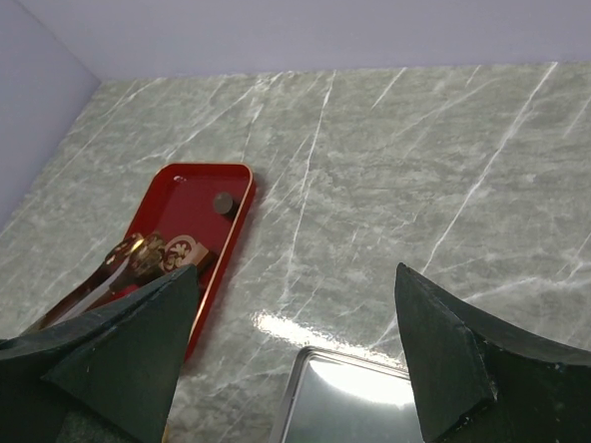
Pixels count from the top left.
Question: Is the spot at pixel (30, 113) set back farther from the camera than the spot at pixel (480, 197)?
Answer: Yes.

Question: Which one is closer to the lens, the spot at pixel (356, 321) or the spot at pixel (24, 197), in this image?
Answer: The spot at pixel (356, 321).

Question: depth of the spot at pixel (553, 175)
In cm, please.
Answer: 31.9 cm.

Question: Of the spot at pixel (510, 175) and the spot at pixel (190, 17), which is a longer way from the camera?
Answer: The spot at pixel (190, 17).

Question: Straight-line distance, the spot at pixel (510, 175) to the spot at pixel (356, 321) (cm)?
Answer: 18.5 cm.

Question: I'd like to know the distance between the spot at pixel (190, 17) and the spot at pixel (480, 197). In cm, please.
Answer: 45.0 cm.

